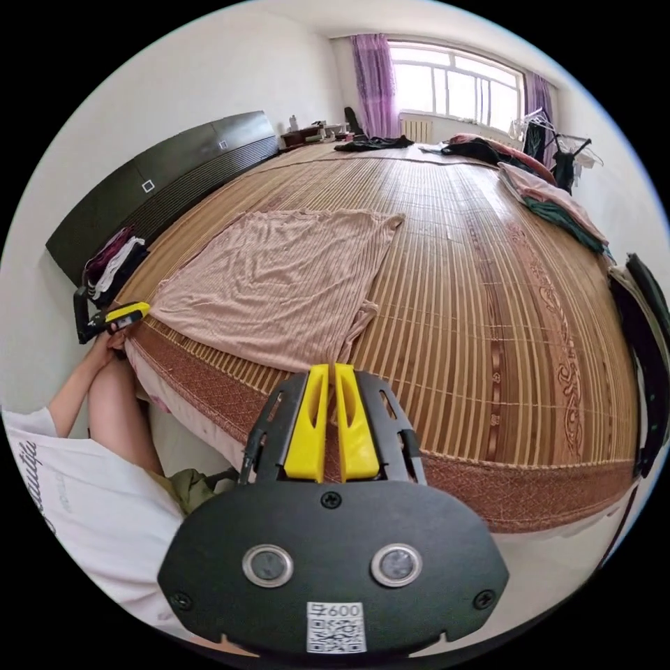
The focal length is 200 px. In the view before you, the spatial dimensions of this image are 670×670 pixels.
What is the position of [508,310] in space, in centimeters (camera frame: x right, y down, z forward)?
(23.4, -4.4, 20.3)

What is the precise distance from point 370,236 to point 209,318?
0.33 meters

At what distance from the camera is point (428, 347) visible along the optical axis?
214 millimetres

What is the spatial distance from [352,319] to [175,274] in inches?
20.34

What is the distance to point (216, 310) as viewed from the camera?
304 mm

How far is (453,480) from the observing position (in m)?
0.14

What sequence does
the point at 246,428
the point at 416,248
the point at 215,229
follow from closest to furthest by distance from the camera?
the point at 246,428 < the point at 416,248 < the point at 215,229

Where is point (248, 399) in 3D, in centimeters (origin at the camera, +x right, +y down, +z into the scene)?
(-10.8, 7.0, 22.4)

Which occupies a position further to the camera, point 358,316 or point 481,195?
point 481,195

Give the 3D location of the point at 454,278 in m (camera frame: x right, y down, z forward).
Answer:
(0.183, -0.100, 0.262)

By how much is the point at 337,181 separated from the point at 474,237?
1.639 ft

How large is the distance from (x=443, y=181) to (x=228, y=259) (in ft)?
2.27

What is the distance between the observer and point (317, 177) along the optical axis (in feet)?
1.96

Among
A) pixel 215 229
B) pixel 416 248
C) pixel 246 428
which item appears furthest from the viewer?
pixel 215 229

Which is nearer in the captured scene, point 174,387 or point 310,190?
point 174,387

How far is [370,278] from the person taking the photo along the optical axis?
11.13 inches

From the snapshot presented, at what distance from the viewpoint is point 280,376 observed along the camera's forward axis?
23.6cm

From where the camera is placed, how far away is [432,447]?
0.16 metres

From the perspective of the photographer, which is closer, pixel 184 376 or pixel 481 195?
pixel 184 376

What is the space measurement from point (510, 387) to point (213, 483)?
2.976 ft

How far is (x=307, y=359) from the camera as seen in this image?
0.759 feet

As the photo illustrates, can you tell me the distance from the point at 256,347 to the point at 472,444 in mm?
280

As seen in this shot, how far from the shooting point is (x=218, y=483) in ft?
1.86
